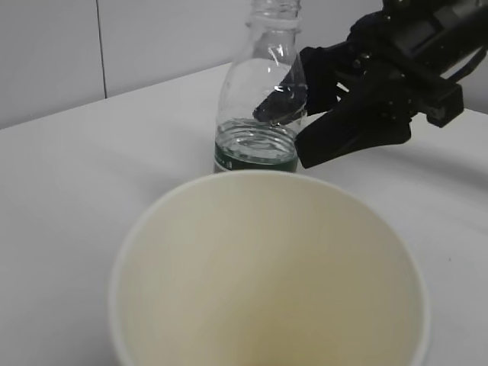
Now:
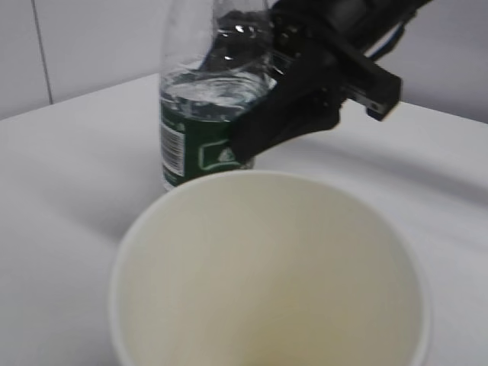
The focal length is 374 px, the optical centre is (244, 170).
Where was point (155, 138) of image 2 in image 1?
[201, 131]
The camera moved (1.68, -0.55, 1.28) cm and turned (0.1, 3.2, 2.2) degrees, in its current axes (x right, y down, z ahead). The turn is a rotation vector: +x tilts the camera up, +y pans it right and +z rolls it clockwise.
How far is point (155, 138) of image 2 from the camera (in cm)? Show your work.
Same point in image 1: (201, 131)
Lens distortion: small
With the camera's turn undone = (201, 131) rotated by (-0.1, -3.2, -2.2) degrees = (178, 133)
Shift in x = 178 - 155 = 23 px
Pixels from centre = 178 - 244 = -66 px
Depth = (focal length * move right - pixels from centre * move ahead) / shift = (374 * 1.68 - (-66) * 1.28) / 23 = (628.32 - (-84.48)) / 23 = 712.8 / 23 = 31.0 cm
